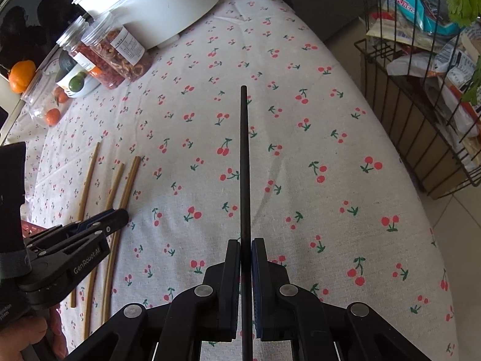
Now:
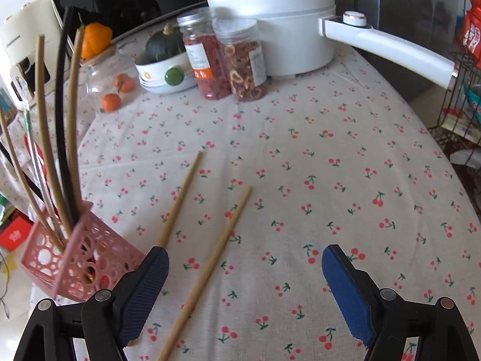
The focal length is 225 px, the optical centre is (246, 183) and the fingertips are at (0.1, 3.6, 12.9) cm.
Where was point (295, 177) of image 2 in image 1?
[154, 144]
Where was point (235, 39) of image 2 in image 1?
[97, 37]
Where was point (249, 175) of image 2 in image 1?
[125, 152]
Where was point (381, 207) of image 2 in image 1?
[225, 156]
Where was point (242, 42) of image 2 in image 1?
[103, 37]
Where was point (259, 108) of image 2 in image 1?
[141, 83]
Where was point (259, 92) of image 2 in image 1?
[141, 68]
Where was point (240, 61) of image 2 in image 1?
[109, 52]
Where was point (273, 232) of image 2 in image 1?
[134, 201]
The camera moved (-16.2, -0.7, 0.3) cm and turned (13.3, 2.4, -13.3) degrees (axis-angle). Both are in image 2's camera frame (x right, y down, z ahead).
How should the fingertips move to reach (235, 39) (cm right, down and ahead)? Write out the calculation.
Same point in image 1: (97, 37)
Lens distortion: too large to triangulate
Depth by eye ≈ 25.2 cm
Right of the camera ≈ -1.5 cm
Down from the camera ≈ -18.9 cm
Offset = (right, down, depth) − fingertips = (-1.5, -18.9, 25.2) − (0.1, 3.6, 12.9) = (-1.6, -22.5, 12.3) cm
Would the fingertips close on that exact spot? no
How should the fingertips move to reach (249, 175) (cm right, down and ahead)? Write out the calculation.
Same point in image 1: (125, 152)
Lens distortion: too large to triangulate
Depth by eye ≈ 25.1 cm
Right of the camera = (x − centre x) × depth ÷ focal length = (249 − 246) × 25.1 ÷ 225 = 0.3 cm
Down from the camera = (y − centre y) × depth ÷ focal length = (175 − 183) × 25.1 ÷ 225 = -0.9 cm
Offset = (right, down, depth) − fingertips = (0.3, -0.9, 25.1) − (0.1, 3.6, 12.9) = (0.2, -4.5, 12.2) cm
Would the fingertips close on that exact spot? no
